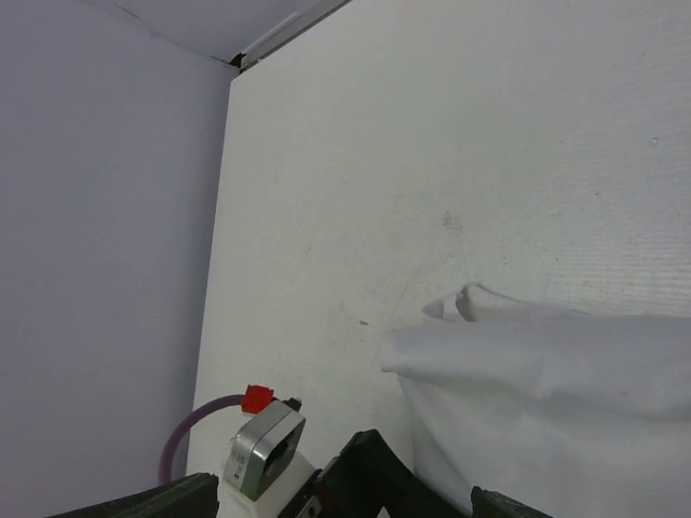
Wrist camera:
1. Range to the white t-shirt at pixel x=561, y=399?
Approximately 25.5 cm
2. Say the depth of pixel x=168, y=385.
Approximately 70.5 cm
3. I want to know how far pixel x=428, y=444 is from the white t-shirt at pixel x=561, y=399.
Approximately 11.2 cm
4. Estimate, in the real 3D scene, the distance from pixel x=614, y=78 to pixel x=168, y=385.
Approximately 71.9 cm
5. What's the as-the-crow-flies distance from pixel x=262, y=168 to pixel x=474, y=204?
Approximately 28.6 cm
